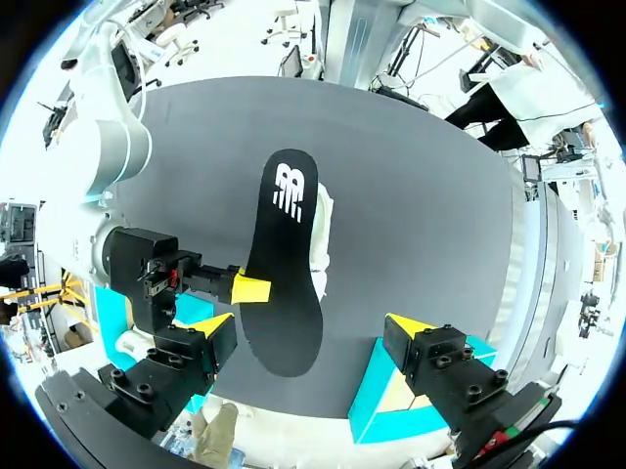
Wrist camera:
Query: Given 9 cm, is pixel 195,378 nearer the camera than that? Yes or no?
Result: Yes.
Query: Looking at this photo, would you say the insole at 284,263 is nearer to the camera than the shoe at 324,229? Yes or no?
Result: Yes.
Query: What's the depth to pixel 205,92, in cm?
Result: Depth: 45.9 cm.
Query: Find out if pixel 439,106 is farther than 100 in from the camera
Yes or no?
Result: No.
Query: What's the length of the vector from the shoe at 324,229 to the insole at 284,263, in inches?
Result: Around 7.8 in, point to point.
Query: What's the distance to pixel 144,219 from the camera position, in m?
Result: 0.457 m or so.
